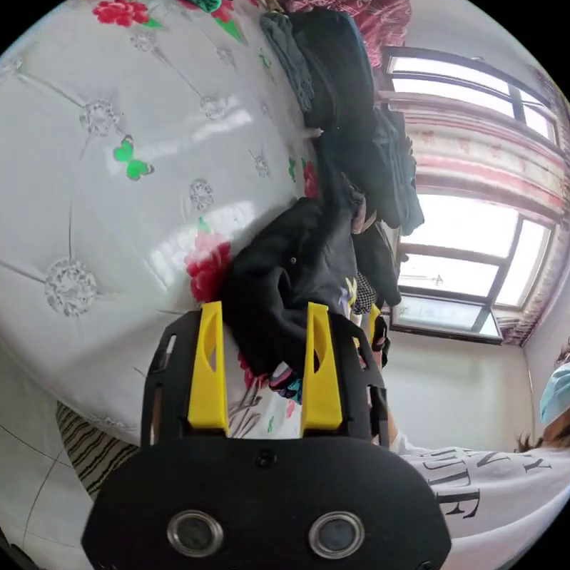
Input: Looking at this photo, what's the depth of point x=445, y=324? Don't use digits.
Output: Two hundred twenty-nine centimetres
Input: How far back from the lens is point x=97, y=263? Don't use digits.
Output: Eleven centimetres
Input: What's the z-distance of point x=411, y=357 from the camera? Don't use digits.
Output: Two hundred twenty-nine centimetres
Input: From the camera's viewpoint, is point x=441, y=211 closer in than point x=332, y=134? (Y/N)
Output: N
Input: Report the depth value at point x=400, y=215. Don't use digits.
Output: Sixty-three centimetres
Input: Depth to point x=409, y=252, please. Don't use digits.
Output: Two hundred thirty-one centimetres
